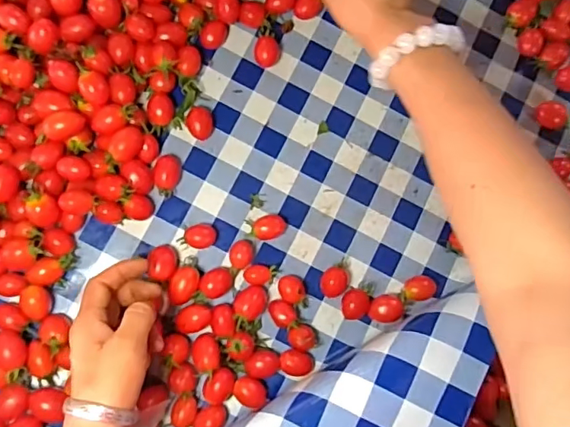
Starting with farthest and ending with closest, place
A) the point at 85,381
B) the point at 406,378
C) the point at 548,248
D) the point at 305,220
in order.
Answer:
the point at 305,220 > the point at 406,378 > the point at 85,381 > the point at 548,248

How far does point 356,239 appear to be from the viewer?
1.634ft

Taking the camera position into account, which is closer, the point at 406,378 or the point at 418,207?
the point at 406,378

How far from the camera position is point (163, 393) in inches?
17.36

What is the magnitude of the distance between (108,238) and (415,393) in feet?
0.94

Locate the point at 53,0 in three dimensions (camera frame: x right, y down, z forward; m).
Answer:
(-0.198, -0.182, 0.448)

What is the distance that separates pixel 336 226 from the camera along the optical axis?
0.50 meters

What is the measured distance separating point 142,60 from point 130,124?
0.06m

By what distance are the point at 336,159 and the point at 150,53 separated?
0.20 metres

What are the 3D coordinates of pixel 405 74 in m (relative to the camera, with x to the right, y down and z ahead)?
(0.086, -0.100, 0.382)

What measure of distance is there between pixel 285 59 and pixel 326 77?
0.142 ft

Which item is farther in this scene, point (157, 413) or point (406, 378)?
point (157, 413)

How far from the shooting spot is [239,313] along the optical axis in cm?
45.5

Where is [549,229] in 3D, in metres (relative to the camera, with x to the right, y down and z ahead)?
(0.152, 0.009, 0.307)

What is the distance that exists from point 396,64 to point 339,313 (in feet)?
0.73

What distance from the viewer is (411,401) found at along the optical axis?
0.38 m

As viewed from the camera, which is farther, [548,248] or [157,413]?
[157,413]

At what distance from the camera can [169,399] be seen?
443 millimetres

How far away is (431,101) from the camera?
0.37 metres

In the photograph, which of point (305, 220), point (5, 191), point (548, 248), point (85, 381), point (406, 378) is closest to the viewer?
point (548, 248)

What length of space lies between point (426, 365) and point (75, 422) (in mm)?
243

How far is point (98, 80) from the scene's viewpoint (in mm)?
444

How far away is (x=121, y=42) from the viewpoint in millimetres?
461
